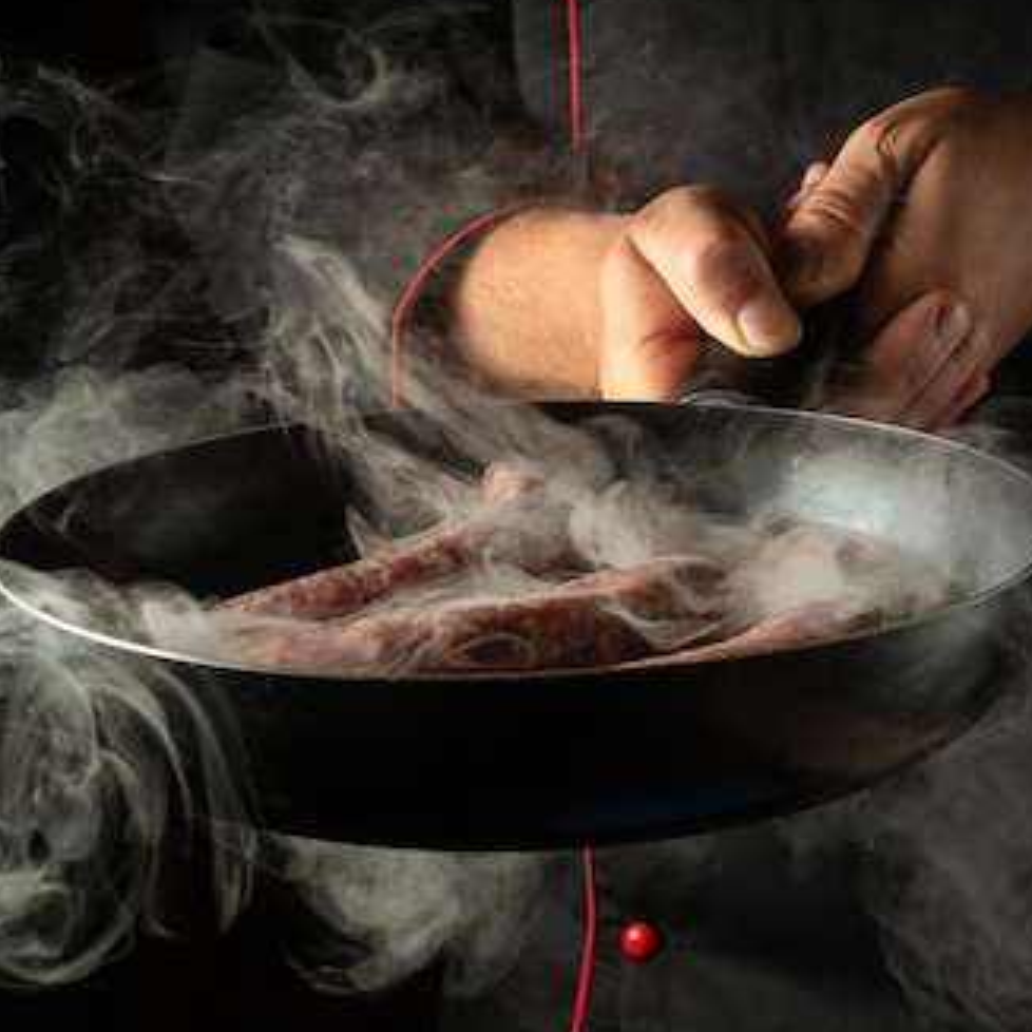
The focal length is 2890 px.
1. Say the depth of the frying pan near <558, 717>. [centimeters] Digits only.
67.6
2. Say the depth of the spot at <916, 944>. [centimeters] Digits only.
106.5
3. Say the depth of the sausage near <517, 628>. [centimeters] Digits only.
77.1
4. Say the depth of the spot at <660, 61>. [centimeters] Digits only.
111.5
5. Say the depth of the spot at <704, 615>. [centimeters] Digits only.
81.9
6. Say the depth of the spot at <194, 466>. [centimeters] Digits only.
85.2
